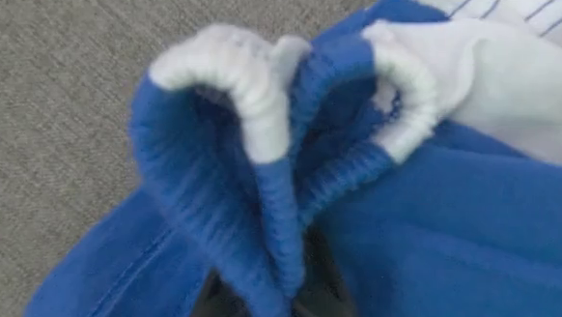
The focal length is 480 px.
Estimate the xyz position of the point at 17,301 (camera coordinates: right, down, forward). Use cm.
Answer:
(-7.1, 3.8, 12.6)

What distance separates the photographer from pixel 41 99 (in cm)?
11.6

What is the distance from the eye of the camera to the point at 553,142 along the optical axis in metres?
0.112

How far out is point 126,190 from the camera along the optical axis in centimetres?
11.9

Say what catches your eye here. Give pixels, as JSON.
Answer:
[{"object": "garment", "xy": [528, 251]}, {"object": "gathered elastic waistband", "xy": [228, 135]}]

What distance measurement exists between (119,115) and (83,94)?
0.010m

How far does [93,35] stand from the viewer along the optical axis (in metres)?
0.114

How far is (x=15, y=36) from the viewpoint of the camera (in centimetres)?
11.4

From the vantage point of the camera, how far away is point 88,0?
0.113m

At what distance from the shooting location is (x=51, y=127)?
117 mm

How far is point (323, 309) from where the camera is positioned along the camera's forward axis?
7.5 centimetres

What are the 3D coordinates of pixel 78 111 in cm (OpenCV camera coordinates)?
(-4.9, -1.1, 11.6)

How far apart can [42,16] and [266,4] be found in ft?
0.177
